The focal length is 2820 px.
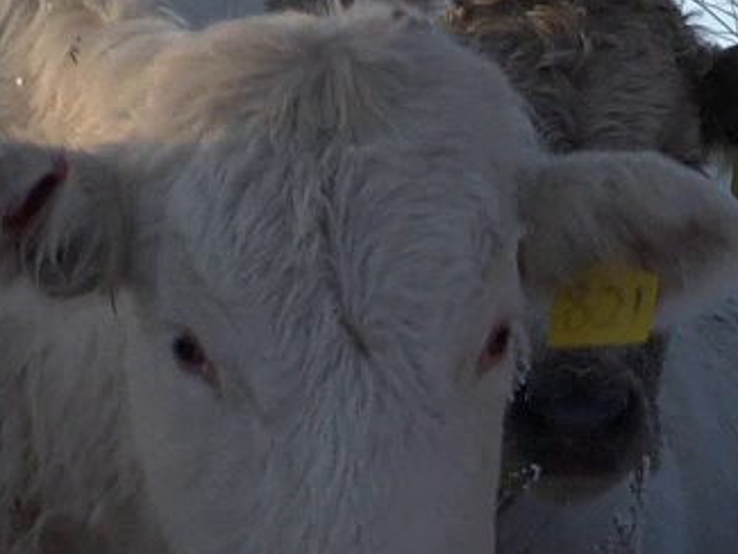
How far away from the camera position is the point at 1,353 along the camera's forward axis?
474 cm

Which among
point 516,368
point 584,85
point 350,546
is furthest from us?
point 584,85

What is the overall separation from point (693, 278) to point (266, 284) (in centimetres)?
86

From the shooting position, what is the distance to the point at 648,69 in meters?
5.92

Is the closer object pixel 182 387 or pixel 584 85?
pixel 182 387

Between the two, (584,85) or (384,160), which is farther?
(584,85)

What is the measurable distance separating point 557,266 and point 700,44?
6.00ft

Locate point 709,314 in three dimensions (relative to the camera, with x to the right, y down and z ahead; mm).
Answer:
(807, 89, 6670)

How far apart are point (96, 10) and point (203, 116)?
0.63 metres

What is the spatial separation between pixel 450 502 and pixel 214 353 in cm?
41

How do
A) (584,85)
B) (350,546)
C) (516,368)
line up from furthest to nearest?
(584,85), (516,368), (350,546)

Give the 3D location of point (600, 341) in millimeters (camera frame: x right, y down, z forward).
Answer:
(384, 107, 4675)

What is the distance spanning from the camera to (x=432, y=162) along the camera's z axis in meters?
4.28

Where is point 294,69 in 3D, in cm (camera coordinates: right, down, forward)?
(-12, -32, 435)

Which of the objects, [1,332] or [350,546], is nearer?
[350,546]

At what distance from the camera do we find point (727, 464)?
6.36m

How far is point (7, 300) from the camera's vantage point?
14.3ft

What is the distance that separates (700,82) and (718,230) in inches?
63.1

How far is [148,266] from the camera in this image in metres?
4.27

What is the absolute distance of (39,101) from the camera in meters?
4.79

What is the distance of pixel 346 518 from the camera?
12.8ft

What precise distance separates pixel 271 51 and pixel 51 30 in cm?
60

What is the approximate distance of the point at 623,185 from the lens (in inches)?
173
